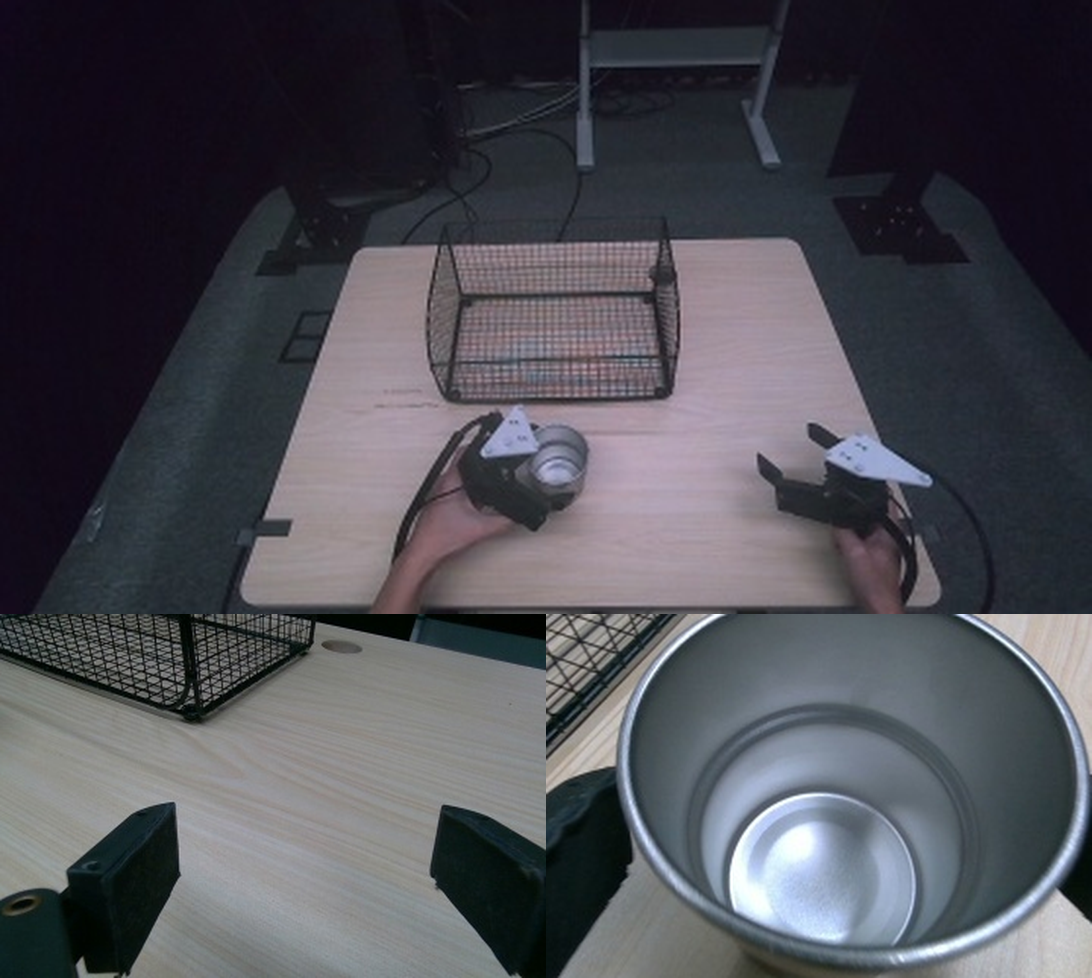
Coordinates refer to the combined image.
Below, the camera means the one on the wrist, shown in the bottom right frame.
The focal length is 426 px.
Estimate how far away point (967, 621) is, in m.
0.090
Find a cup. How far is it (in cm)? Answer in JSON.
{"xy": [849, 783], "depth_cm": 13.0}
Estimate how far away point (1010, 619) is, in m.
0.217
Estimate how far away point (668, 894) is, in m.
0.140
